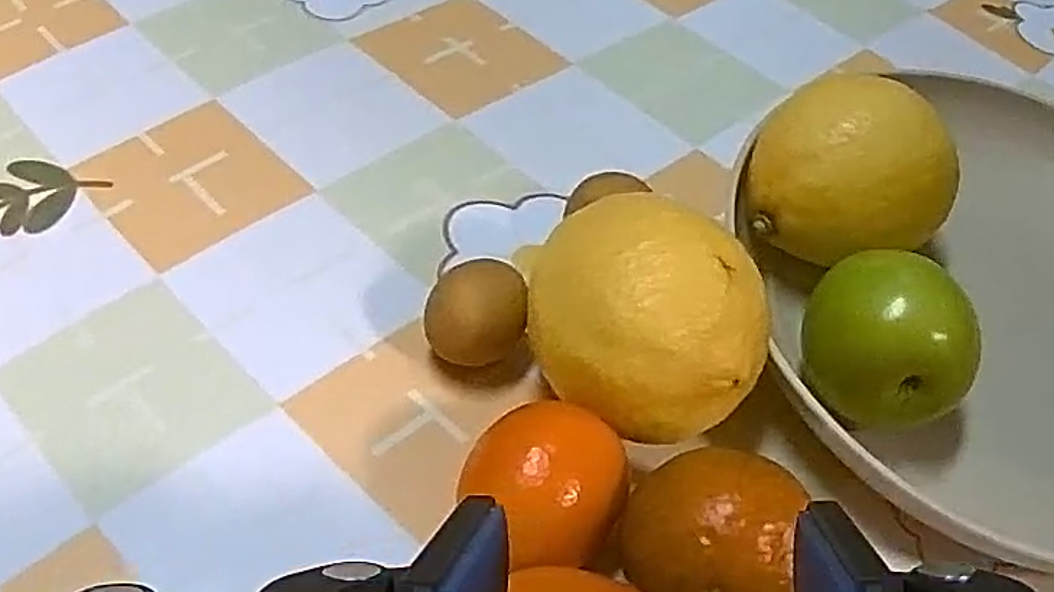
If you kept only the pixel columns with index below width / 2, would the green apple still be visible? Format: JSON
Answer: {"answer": "no"}
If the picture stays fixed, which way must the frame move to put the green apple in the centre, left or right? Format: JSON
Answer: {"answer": "right"}
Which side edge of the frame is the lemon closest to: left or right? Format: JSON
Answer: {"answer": "right"}
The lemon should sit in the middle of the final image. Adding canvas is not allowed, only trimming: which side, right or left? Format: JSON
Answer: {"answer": "left"}
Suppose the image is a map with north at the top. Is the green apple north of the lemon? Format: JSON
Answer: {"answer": "no"}
